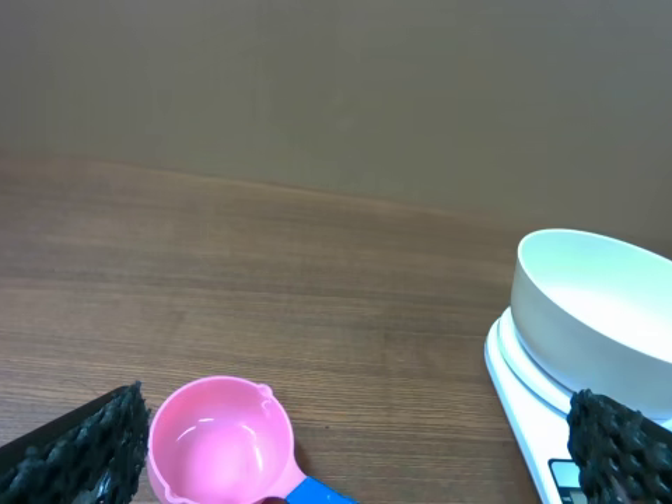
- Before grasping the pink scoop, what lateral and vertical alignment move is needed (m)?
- 0.084 meters to the left; 0.144 meters down
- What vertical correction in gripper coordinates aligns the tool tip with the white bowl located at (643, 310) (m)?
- 0.135 meters down
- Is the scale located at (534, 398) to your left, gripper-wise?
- No
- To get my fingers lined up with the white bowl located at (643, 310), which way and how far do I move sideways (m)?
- 0.228 meters to the right
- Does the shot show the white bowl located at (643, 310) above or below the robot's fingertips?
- Above
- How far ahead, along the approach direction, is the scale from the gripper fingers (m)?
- Roughly 0.170 meters
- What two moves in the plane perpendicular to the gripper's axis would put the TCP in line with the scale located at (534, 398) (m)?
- 0.116 meters to the right; 0.159 meters down
